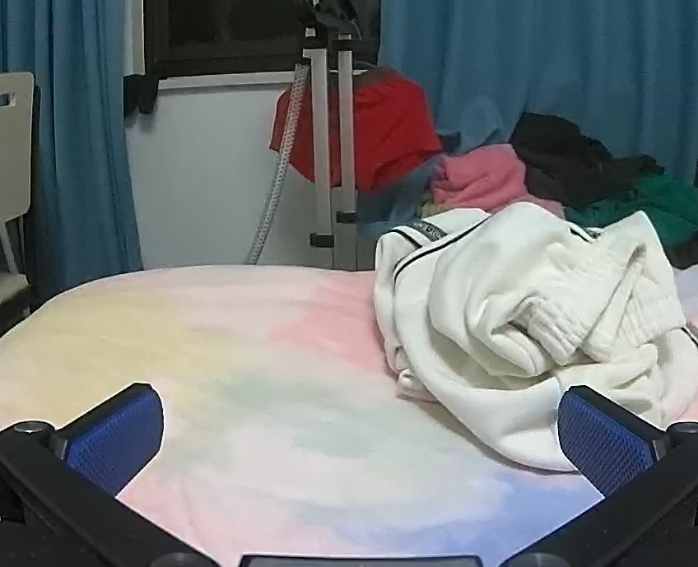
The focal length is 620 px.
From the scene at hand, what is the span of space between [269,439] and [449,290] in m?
0.198

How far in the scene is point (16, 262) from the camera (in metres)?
1.815

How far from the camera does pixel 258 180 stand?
190.4 centimetres

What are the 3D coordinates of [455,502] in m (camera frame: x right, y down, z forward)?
(0.078, 0.163, 0.432)

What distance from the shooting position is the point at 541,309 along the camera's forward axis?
0.463 metres

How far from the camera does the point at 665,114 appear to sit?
1.691 metres

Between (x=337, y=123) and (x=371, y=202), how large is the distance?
0.263 m

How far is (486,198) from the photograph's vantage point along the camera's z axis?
5.055 feet

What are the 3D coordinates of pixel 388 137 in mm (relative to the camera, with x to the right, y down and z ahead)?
(96, -359, 1492)

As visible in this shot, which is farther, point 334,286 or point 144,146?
point 144,146

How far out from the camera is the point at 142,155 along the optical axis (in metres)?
1.909

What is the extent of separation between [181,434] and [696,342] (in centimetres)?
52.9

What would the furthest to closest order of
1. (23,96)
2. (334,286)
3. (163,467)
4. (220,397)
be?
(23,96) → (334,286) → (220,397) → (163,467)

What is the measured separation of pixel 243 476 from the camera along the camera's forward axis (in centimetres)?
45.9

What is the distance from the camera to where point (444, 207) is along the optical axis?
1567mm

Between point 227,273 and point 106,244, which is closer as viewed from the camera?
point 227,273

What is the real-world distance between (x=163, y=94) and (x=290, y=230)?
0.604 m

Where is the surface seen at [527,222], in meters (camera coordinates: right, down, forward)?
(0.163, -0.055, 0.546)

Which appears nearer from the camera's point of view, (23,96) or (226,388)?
(226,388)

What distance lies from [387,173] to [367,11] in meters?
0.590

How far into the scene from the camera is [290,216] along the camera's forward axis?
1892 mm

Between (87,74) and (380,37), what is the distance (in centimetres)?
90.7

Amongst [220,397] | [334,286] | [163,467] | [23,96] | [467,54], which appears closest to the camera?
[163,467]
